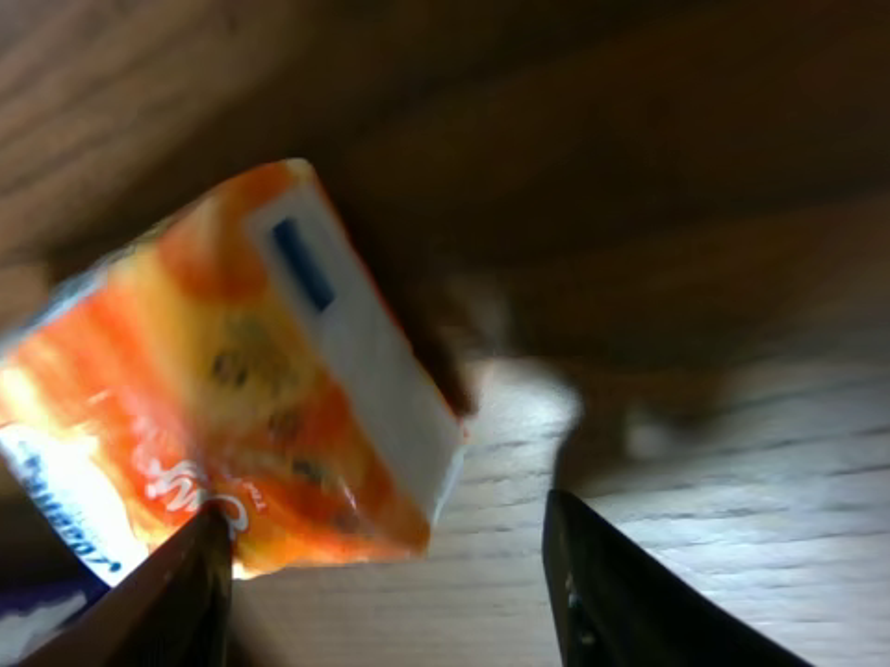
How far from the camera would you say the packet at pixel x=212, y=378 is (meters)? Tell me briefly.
0.078m.
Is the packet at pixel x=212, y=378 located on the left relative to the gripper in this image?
yes
